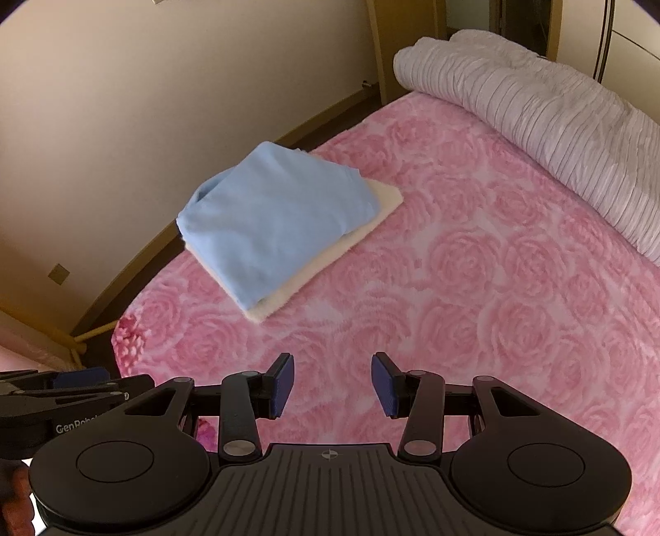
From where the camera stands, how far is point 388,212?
50.6 centimetres

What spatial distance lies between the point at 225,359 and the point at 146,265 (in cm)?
119.1

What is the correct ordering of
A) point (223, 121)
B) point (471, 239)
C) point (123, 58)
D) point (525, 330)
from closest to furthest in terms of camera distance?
point (525, 330)
point (471, 239)
point (123, 58)
point (223, 121)

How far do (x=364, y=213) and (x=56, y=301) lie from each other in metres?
1.477

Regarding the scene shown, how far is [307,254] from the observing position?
0.422 meters

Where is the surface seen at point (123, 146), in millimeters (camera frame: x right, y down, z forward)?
(-781, -573, 954)

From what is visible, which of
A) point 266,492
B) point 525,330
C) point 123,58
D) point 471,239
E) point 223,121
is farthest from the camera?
point 223,121

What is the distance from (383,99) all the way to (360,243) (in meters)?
1.445

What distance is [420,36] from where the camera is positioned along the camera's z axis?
1.306m

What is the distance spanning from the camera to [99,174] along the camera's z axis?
94.6 cm

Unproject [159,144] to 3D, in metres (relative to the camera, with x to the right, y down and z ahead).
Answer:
(-0.672, -0.610, 1.062)

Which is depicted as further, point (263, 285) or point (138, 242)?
point (138, 242)

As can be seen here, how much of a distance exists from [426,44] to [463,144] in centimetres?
34.8

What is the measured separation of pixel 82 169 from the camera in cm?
87.7

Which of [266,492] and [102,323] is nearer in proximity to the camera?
[266,492]

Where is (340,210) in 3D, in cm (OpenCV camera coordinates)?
(2.7, -11.9, 44.7)

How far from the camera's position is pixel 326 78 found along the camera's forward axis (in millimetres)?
1346

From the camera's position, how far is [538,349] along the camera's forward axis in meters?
0.367

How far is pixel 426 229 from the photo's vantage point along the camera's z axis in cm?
49.3

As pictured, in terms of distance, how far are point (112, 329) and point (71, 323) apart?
0.308m

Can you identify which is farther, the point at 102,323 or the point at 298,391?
the point at 102,323

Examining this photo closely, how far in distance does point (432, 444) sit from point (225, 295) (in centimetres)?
46.8

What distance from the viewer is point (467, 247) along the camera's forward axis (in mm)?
465
